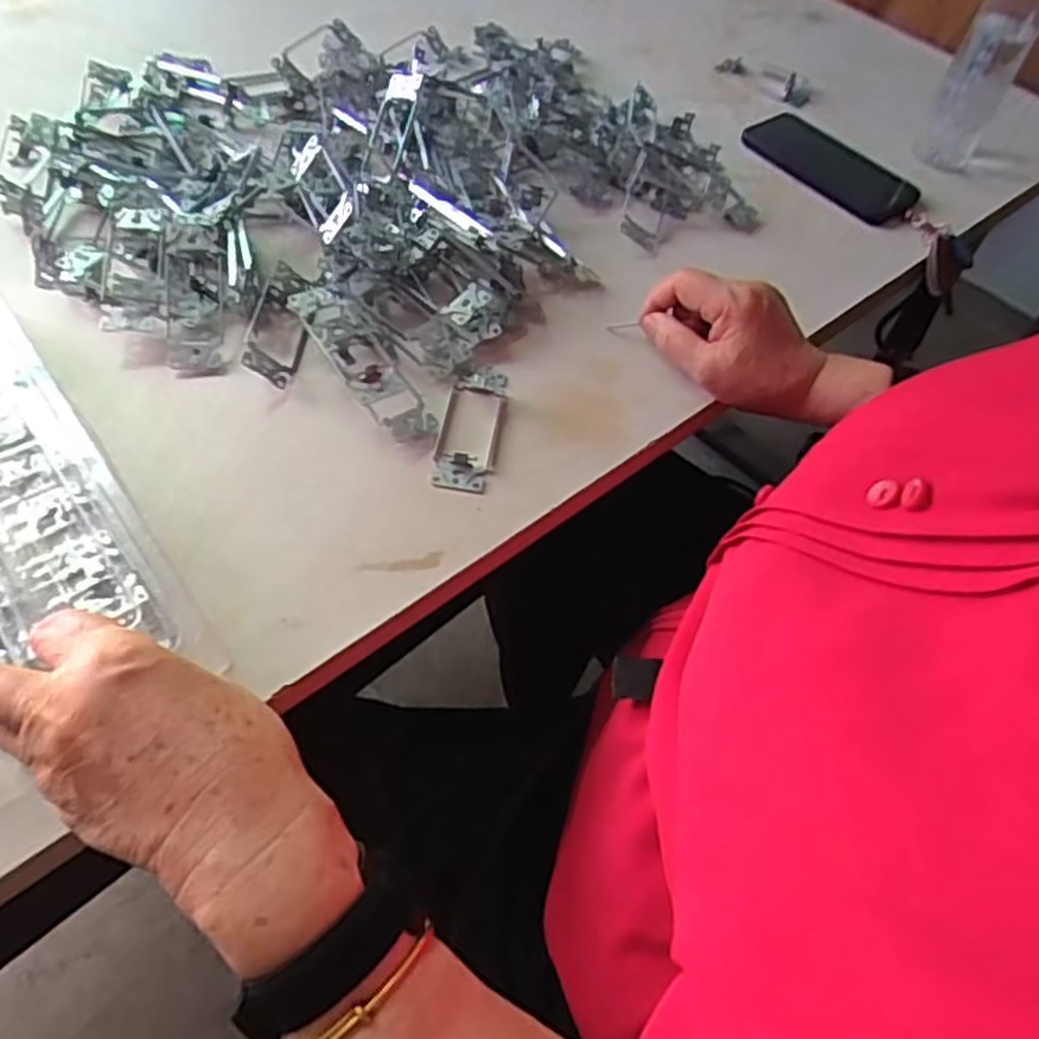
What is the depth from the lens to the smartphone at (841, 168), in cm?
73.5
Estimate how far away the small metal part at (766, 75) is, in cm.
81.8
